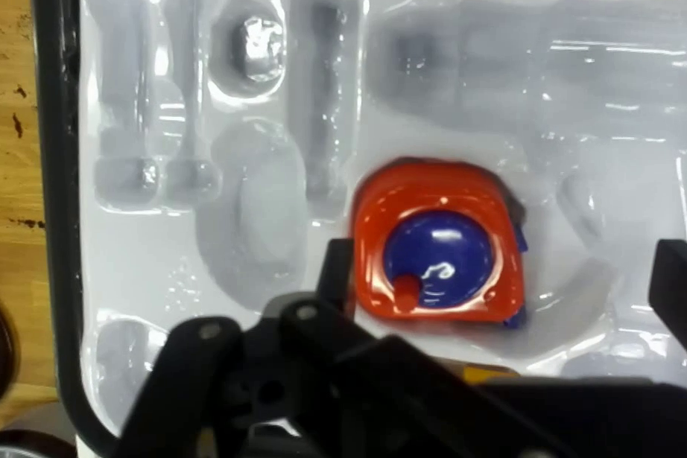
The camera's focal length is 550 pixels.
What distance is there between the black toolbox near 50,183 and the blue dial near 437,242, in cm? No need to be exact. 15
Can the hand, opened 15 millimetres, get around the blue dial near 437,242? no
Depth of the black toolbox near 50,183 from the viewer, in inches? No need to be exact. 8
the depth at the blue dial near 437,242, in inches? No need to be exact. 7
